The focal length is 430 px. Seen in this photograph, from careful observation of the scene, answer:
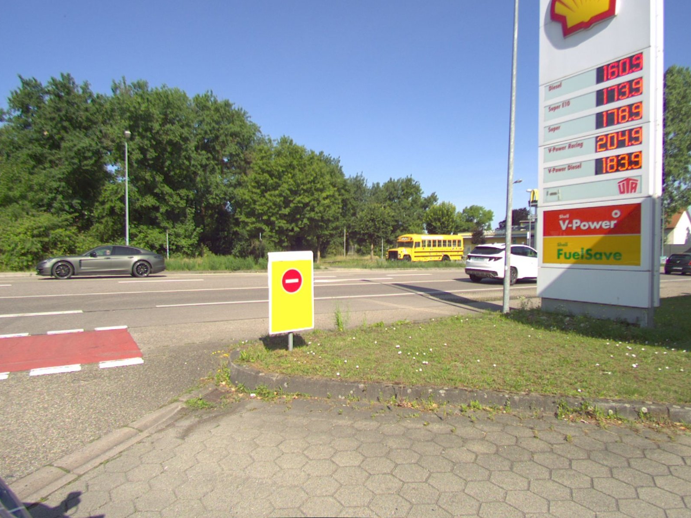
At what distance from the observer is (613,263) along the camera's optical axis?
7.95m

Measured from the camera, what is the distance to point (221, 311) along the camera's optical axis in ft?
30.5

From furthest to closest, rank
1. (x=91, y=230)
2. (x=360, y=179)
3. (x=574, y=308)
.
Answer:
1. (x=360, y=179)
2. (x=91, y=230)
3. (x=574, y=308)

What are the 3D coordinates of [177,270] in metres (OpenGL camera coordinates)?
(-7.69, -0.50, -19.32)

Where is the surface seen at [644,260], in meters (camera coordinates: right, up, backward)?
(4.97, -0.03, -7.47)

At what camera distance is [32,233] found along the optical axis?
79.4 feet

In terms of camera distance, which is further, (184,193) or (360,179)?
(360,179)

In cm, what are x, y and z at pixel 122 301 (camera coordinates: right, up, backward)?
(-541, -101, -1016)

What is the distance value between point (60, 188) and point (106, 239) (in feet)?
15.5

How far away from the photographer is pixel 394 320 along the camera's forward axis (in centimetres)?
890

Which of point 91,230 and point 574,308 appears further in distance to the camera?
point 91,230

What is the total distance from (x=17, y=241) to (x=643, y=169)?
28.5m

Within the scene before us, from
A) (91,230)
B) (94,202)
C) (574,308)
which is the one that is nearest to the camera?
(574,308)

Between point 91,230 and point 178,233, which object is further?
point 178,233

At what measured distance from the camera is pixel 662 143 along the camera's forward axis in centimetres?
753

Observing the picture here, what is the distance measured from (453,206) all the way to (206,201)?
81.9 feet

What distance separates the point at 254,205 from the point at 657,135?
2670 cm

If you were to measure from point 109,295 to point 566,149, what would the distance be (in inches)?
447

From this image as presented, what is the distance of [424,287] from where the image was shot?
1595 cm

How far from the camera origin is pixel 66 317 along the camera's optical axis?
787 centimetres

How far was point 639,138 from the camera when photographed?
7518 mm

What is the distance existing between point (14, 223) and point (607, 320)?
30.2 m

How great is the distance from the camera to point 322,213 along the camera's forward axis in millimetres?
31445
